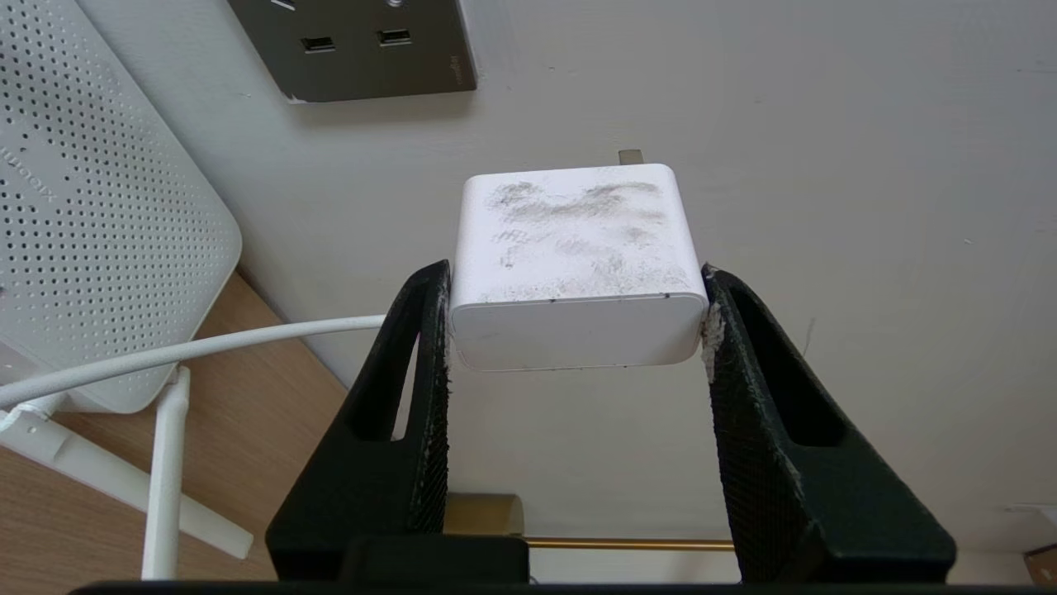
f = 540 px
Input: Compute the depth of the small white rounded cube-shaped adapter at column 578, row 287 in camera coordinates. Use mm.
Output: Approximately 118 mm.
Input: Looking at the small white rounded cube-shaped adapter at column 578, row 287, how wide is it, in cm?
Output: 5.5 cm
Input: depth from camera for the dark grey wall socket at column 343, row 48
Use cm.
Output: Depth: 19.4 cm.
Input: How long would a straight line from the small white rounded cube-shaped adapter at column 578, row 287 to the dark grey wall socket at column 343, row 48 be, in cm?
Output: Estimated: 14.0 cm.
